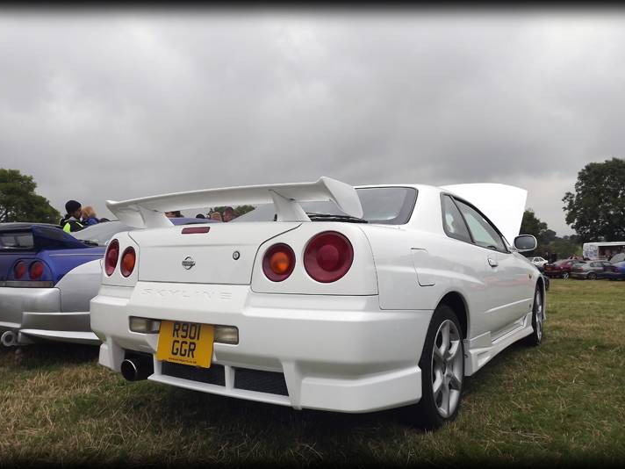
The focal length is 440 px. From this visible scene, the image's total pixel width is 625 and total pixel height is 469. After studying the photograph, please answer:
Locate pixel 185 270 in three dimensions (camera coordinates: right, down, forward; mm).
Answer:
(-585, 168, 2017)

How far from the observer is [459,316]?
2.46m

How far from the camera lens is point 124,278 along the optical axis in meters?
2.26

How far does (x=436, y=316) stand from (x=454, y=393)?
1.63 feet

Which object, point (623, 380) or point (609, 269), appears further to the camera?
point (609, 269)

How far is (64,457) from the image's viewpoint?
1.90 meters

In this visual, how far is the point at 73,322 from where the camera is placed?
325 centimetres

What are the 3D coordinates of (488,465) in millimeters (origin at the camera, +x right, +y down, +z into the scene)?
(741, 970, 1830)

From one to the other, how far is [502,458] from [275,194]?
4.96 ft

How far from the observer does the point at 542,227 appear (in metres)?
59.5

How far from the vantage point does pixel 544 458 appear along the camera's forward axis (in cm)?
191

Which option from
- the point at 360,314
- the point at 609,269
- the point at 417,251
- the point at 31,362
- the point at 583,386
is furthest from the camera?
the point at 609,269

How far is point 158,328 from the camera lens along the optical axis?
2.00 meters

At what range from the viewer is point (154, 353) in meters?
2.03

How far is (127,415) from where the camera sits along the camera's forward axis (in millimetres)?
2332

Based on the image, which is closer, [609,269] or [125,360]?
[125,360]

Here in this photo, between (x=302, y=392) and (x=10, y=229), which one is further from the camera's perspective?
(x=10, y=229)

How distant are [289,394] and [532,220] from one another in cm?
6284

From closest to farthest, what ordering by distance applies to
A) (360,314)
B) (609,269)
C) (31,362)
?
(360,314)
(31,362)
(609,269)

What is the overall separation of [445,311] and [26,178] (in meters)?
40.2

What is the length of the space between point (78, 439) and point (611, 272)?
26500 mm

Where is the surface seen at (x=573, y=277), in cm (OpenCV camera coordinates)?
(1513, 252, 2514)

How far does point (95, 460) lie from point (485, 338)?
7.29ft
